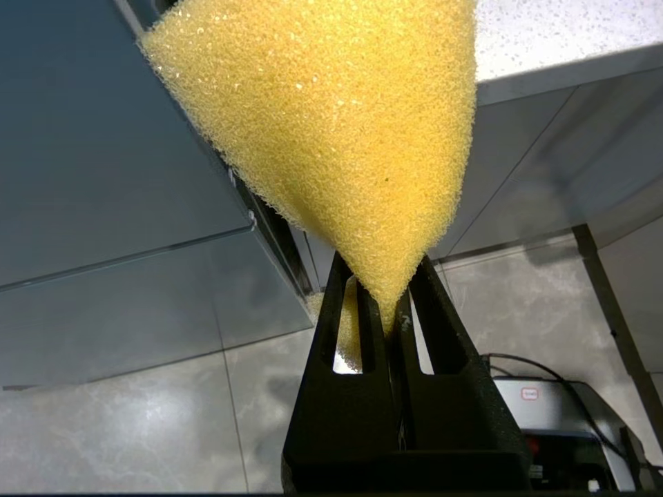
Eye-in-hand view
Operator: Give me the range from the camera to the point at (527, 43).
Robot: Approx. 0.358 m.
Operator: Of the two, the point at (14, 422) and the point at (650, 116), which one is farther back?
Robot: The point at (14, 422).
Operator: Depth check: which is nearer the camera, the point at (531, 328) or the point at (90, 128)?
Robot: The point at (90, 128).
